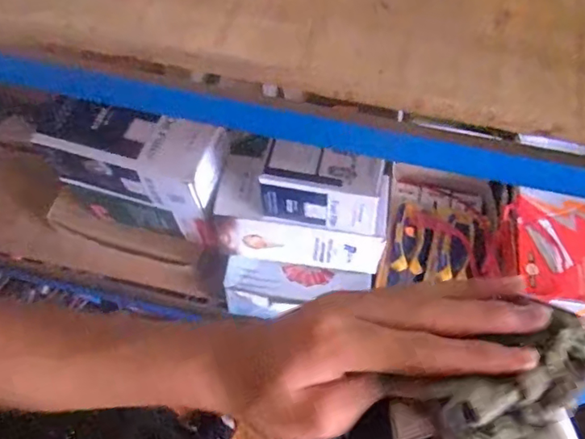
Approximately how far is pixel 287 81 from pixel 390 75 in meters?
0.064

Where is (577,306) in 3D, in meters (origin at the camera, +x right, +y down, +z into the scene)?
(0.369, 0.112, 0.695)

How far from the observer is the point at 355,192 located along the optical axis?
588 mm

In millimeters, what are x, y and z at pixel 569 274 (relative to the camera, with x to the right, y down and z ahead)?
(366, 73, 709)

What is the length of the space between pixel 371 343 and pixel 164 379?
134 millimetres

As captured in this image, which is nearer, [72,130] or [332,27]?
[332,27]

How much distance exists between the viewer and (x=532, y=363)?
251 millimetres

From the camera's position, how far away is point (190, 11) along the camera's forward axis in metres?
0.355

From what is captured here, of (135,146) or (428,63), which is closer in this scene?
(428,63)

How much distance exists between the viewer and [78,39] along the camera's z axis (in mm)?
343

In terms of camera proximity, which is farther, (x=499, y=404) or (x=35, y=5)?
(x=35, y=5)

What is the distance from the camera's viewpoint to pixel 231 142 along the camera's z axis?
2.284 feet

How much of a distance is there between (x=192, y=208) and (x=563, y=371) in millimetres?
515

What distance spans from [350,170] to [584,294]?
0.365m

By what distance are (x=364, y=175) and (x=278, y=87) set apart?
0.265 meters

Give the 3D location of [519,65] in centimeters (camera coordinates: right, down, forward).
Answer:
(13.8, -9.4, 32.8)

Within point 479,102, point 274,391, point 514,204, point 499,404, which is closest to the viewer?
point 499,404

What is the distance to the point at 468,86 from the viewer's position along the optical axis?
32.2 centimetres

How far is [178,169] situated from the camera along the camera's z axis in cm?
62.8

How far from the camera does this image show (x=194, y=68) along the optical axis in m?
0.347

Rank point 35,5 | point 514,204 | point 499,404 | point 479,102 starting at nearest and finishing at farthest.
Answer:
point 499,404 → point 479,102 → point 35,5 → point 514,204

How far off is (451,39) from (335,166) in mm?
279

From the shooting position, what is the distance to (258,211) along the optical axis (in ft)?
2.226
